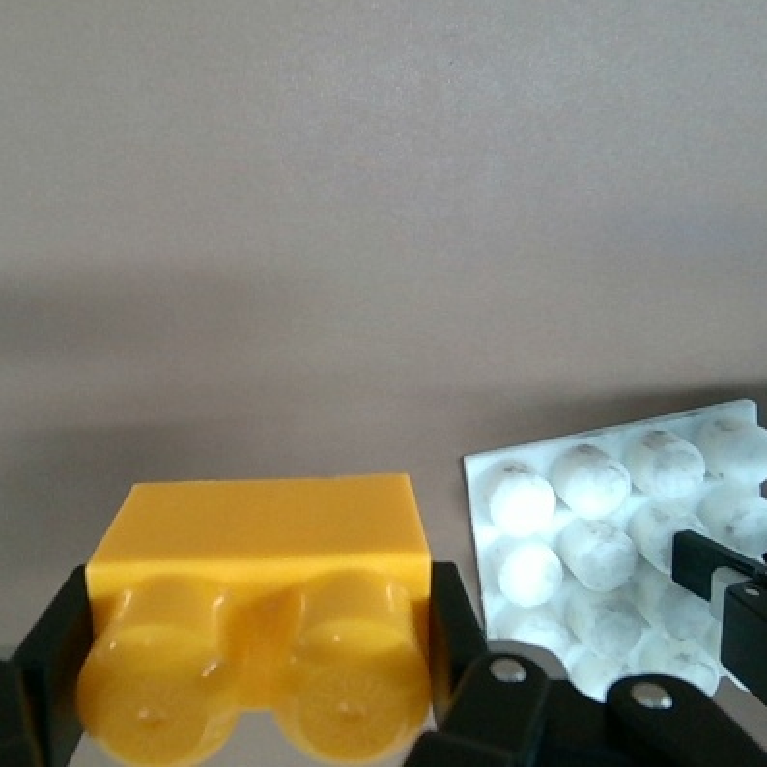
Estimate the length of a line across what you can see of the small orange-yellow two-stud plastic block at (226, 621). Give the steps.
True span ≈ 6.0 cm
Edges: (93, 624), (426, 617)
Span in the image = √((426 - 93)² + (624 - 617)²) = 333 px
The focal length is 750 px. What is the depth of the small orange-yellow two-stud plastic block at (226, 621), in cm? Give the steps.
Distance = focal length × true span / span in the image = 750 × 6.0 / 333 = 13.5 cm
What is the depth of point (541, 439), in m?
0.309
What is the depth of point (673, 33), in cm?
28.3
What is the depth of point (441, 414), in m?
0.302
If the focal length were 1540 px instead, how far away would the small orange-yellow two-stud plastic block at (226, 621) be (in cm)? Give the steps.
Distance = focal length × true span / span in the image = 1540 × 6.0 / 333 = 27.7 cm
